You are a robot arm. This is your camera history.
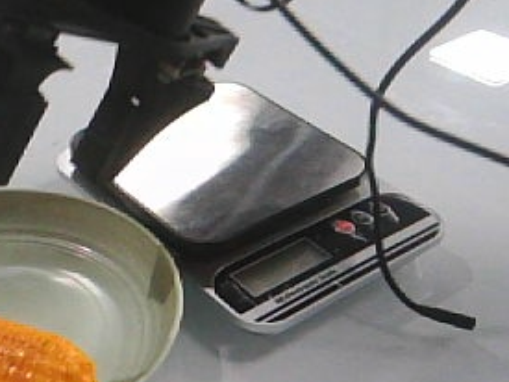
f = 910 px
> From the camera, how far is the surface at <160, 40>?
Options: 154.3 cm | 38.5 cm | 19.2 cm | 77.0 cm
38.5 cm
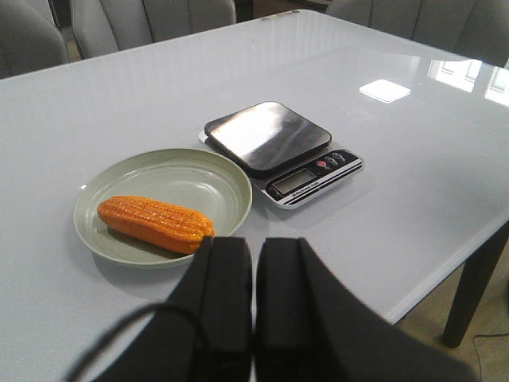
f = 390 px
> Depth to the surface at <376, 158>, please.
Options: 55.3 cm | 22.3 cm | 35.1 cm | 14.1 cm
55.3 cm
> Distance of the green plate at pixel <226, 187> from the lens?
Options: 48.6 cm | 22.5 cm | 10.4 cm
48.6 cm
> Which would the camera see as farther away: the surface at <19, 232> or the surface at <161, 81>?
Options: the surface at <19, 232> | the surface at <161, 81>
the surface at <161, 81>
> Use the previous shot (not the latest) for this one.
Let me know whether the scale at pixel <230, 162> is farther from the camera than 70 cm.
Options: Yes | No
No
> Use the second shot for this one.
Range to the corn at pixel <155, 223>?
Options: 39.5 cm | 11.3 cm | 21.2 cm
39.5 cm
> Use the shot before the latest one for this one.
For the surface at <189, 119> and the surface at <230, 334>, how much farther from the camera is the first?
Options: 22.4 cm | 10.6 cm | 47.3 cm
10.6 cm
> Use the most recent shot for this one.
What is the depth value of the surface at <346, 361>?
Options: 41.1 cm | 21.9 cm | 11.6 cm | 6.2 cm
6.2 cm
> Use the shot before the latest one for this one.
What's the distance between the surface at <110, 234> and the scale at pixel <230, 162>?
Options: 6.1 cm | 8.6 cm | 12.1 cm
8.6 cm
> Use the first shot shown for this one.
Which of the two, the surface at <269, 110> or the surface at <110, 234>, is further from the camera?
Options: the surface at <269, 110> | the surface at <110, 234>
the surface at <269, 110>
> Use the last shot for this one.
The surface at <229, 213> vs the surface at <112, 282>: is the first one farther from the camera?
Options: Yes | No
Yes
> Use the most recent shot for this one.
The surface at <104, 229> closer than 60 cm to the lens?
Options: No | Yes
Yes
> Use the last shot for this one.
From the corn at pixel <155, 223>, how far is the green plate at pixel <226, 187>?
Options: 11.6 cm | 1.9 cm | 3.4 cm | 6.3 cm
11.6 cm
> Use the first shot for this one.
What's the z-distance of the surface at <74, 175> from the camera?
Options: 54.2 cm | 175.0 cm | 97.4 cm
54.2 cm
